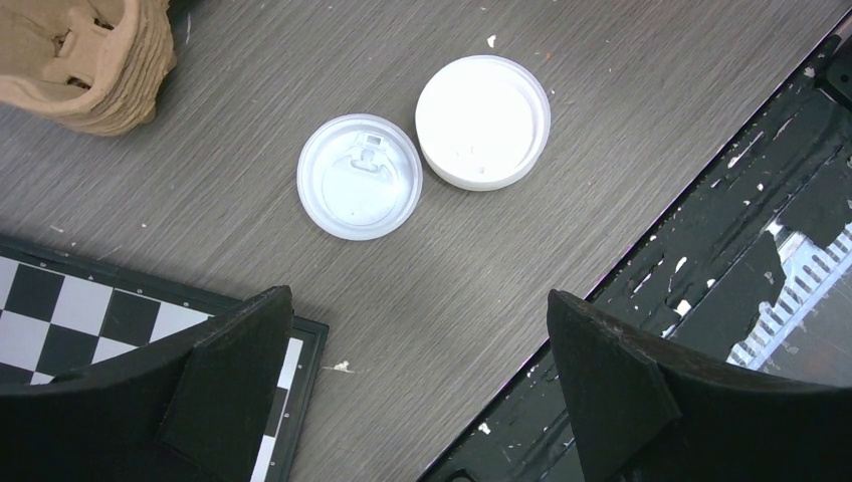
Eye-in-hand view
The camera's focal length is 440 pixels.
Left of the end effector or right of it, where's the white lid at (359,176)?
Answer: left
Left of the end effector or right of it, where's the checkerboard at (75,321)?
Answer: left
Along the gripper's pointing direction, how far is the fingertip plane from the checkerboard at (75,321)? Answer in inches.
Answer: about 2.9in
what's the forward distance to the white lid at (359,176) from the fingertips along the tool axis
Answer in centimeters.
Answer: about 16.9cm
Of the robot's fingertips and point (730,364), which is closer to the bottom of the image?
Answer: point (730,364)
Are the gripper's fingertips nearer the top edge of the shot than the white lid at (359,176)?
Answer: no
